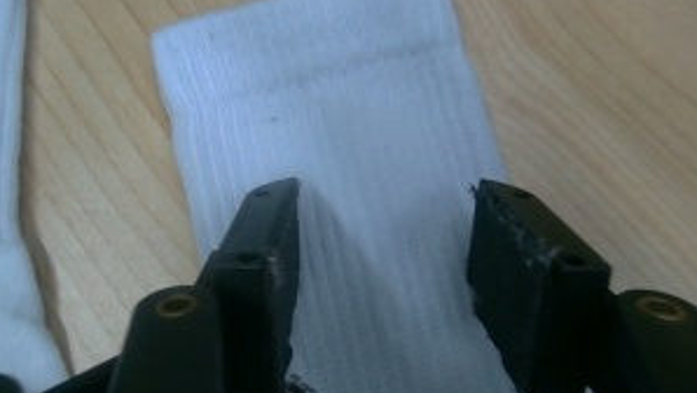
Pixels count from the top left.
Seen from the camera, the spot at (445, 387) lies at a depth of 107 millimetres.
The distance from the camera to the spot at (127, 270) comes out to 110 millimetres.
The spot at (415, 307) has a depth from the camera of 111 millimetres.
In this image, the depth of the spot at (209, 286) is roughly 73 millimetres.
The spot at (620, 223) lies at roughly 118 millimetres from the camera.
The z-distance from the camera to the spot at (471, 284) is 102 millimetres.
